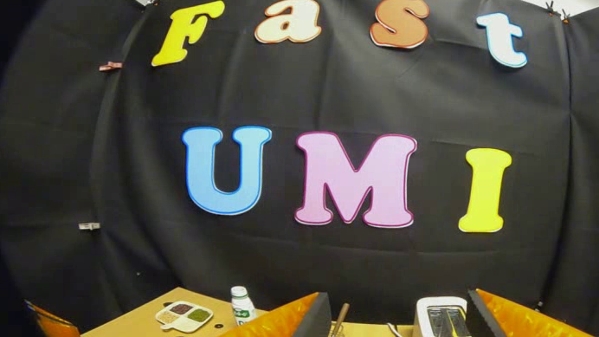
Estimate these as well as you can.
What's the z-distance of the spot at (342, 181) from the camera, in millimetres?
861 mm

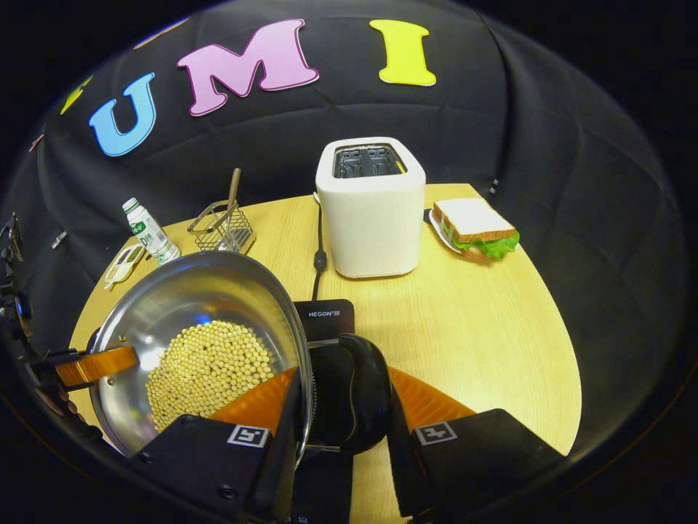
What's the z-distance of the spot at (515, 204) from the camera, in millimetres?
663 mm

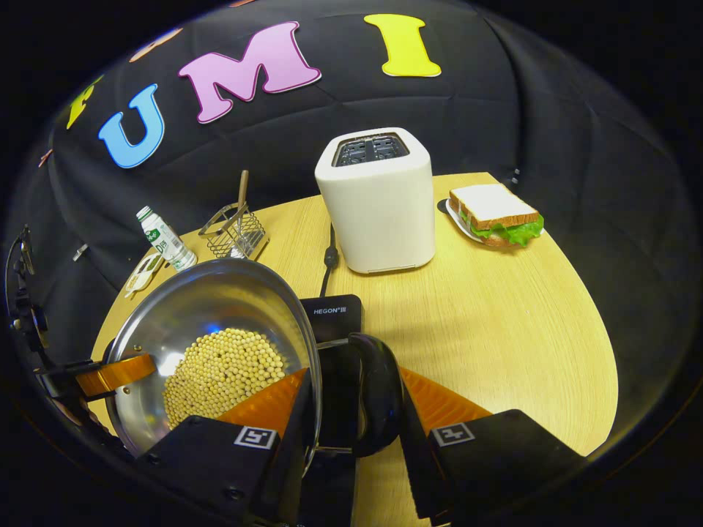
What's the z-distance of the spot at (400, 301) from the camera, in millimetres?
279 mm

